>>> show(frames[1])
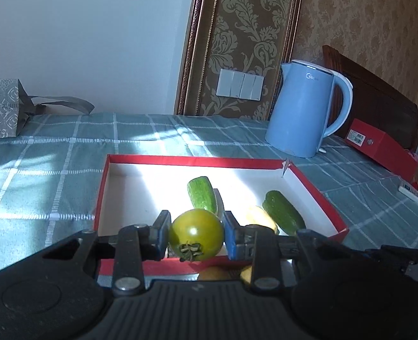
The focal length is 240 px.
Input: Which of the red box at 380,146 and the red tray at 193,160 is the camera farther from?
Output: The red box.
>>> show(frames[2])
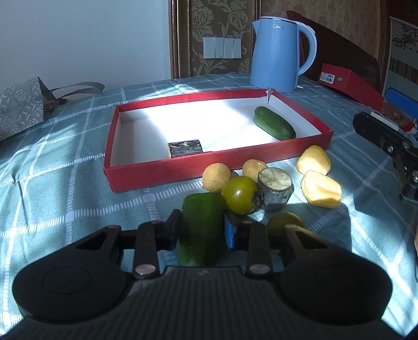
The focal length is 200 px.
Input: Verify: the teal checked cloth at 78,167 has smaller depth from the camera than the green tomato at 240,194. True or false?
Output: False.
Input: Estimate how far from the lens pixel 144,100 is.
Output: Roughly 12.6 inches.
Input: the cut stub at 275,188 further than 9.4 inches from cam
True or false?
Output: False.
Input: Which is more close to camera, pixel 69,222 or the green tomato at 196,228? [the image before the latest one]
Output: The green tomato at 196,228.
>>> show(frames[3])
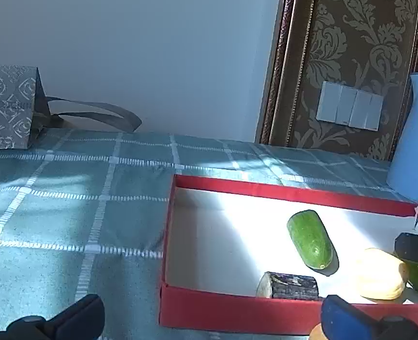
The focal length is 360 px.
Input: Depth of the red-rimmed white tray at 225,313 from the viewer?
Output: Roughly 8.1 inches.
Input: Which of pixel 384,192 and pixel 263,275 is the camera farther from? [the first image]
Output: Pixel 384,192.
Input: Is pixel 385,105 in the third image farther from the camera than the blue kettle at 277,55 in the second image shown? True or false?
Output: True.
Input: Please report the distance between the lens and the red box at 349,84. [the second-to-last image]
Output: Roughly 20.3 inches.
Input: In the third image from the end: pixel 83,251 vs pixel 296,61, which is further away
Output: Pixel 296,61.
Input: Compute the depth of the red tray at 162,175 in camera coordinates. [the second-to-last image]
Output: Roughly 7.5 inches.
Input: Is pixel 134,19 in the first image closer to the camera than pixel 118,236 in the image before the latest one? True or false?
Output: False.
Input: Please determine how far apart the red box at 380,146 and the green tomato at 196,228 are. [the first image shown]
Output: Roughly 28.6 inches.
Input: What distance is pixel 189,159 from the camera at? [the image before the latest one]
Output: Roughly 7.4 inches.
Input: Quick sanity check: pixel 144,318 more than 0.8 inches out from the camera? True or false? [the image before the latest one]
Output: True.
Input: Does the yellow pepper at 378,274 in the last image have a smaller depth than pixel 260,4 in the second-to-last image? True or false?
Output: True.
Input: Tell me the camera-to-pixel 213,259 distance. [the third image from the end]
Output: Roughly 8.2 inches.
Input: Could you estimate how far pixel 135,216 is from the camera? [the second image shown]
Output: Roughly 6.7 inches.
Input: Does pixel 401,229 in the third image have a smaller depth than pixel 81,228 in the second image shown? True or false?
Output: False.
